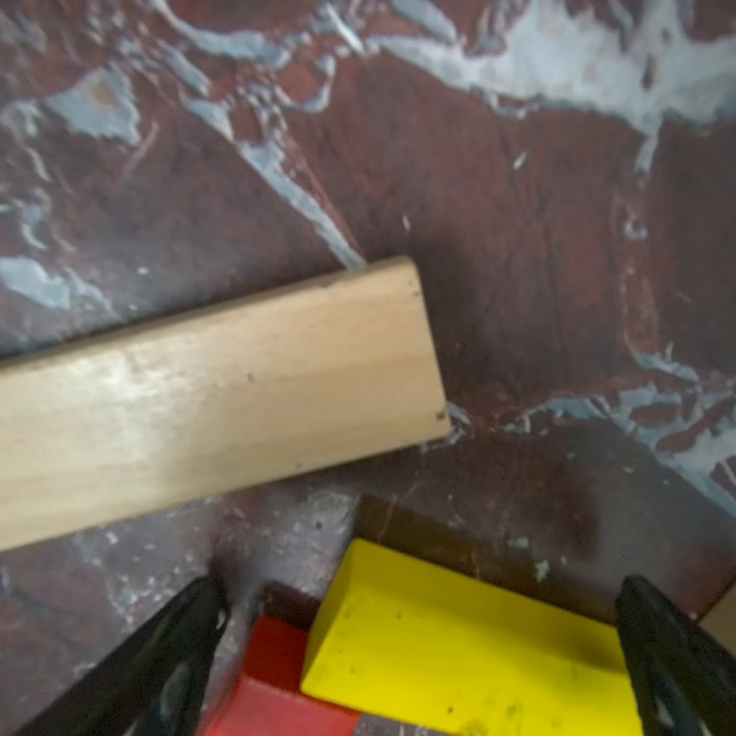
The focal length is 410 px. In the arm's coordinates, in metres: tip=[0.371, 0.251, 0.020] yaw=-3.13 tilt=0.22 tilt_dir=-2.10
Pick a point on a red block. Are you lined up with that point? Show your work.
Red block: at (278, 694)
Going straight down, the gripper lands at: (418, 597)
Error right in the picture ~ -0.031 m
Error up in the picture ~ -0.014 m
Picture right, in the arm's axes = (cos(yaw), sin(yaw)) = (cos(-3.13), sin(-3.13)) = (-1.000, -0.012)
Picture up, in the arm's axes = (-sin(yaw), cos(yaw)) = (0.012, -1.000)
Move = error right * picture right + error up * picture up = -0.031 * (-1.000, -0.012) + (-0.014) * (0.012, -1.000) = (0.031, 0.014) m
Target = tip + move = (0.371, 0.251) + (0.031, 0.014) = (0.402, 0.265) m
Distance to move = sqrt(0.031**2 + 0.014**2) = 0.034 m
Lined up (within 0.02 m)? 0.034 >= 0.02, so no
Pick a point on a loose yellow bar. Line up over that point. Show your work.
Loose yellow bar: at (467, 649)
Going straight down, the gripper lands at: (418, 597)
Error right in the picture ~ 0.010 m
Error up in the picture ~ -0.006 m
Picture right, in the arm's axes = (cos(yaw), sin(yaw)) = (cos(-3.13), sin(-3.13)) = (-1.000, -0.012)
Picture up, in the arm's axes = (-sin(yaw), cos(yaw)) = (0.012, -1.000)
Move = error right * picture right + error up * picture up = 0.010 * (-1.000, -0.012) + (-0.006) * (0.012, -1.000) = (-0.010, 0.006) m
Target = tip + move = (0.371, 0.251) + (-0.010, 0.006) = (0.361, 0.257) m
Distance to move = sqrt((-0.010)**2 + 0.006**2) = 0.012 m
Lined up to begin with (within 0.02 m)? 0.012 < 0.02, so yes
